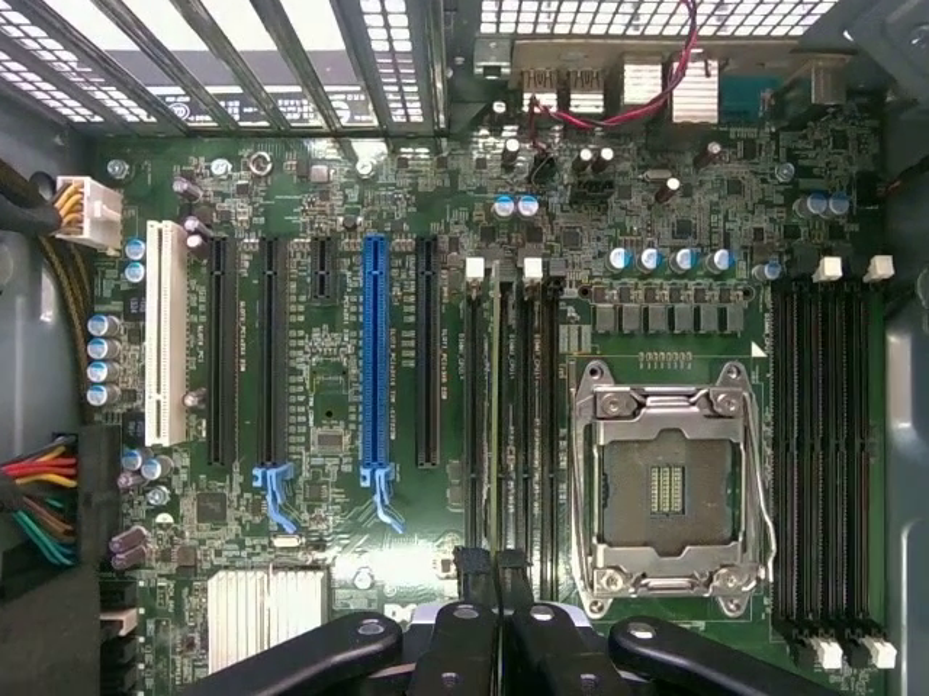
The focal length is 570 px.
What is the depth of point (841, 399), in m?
0.230
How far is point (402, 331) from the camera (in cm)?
23.2
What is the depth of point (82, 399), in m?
0.230
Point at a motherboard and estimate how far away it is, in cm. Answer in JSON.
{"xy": [591, 354], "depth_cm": 23.2}
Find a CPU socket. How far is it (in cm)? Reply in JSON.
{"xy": [665, 500], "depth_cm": 22.9}
